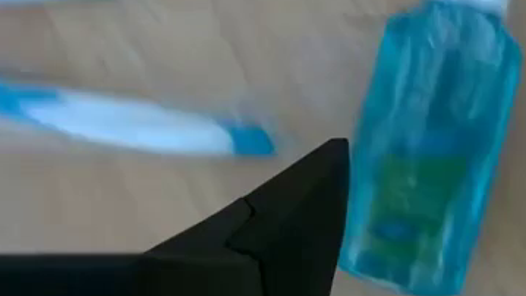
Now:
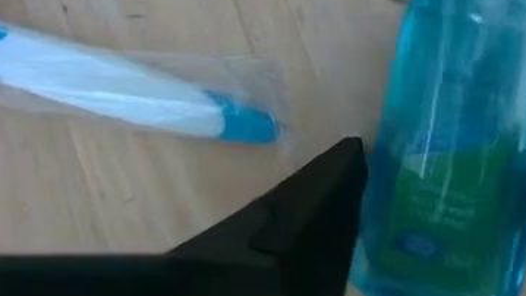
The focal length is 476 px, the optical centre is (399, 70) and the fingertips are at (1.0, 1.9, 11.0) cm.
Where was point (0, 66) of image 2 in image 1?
[60, 120]
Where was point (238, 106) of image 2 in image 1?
[239, 127]
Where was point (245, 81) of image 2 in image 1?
[243, 106]
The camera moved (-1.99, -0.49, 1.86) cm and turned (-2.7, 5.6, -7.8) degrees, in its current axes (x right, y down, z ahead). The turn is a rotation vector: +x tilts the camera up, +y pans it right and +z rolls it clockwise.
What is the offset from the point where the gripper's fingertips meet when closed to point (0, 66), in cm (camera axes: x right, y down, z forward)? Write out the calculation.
In image 1: (60, 120)
Lens distortion: small
Corrected for the turn = (60, 120) rotated by (2.7, -5.6, 7.8) degrees = (-17, 47)
Disparity in y = 47 − 66 = -19 px
Pixels from centre = 47 − 70 = -23 px
Depth = (focal length × move down − pixels from centre × move ahead) ÷ disparity = (476 × (-0.49) − (-23) × 1.86) ÷ (-19) = (-233.24 − (-42.78)) ÷ (-19) = -190.46 ÷ (-19) = 10.0 cm
Right of the camera = (x − centre x) × depth ÷ focal length = (0 − 399) × 10.0 ÷ 476 = -8.4 cm
Down from the camera = (y − centre y) × depth ÷ focal length = (66 − 70) × 10.0 ÷ 476 = -0.1 cm
From the fingertips = (right, down, depth) − fingertips = (-8.4, -0.1, 10.0) − (1.0, 1.9, 11.0) = (-9.4, -2.0, -1.0) cm
Is that point where the fingertips would close? no
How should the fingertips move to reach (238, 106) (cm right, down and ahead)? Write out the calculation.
In image 1: (239, 127)
Lens distortion: small
Corrected for the turn = (239, 127) rotated by (2.7, -5.6, 7.8) degrees = (181, 80)
Disparity in x = 181 − 238 = -57 px
Pixels from centre = 181 − 399 = -218 px
Depth = (focal length × move right − pixels from centre × move ahead) ÷ disparity = (476 × (-1.99) − (-218) × 1.86) ÷ (-57) = (-947.24 − (-405.48)) ÷ (-57) = -541.76 ÷ (-57) = 9.5 cm
Right of the camera = (x − centre x) × depth ÷ focal length = (238 − 399) × 9.5 ÷ 476 = -3.2 cm
Down from the camera = (y − centre y) × depth ÷ focal length = (106 − 70) × 9.5 ÷ 476 = 0.7 cm
From the fingertips = (right, down, depth) − fingertips = (-3.2, 0.7, 9.5) − (1.0, 1.9, 11.0) = (-4.2, -1.2, -1.5) cm
Is that point where the fingertips would close? maybe
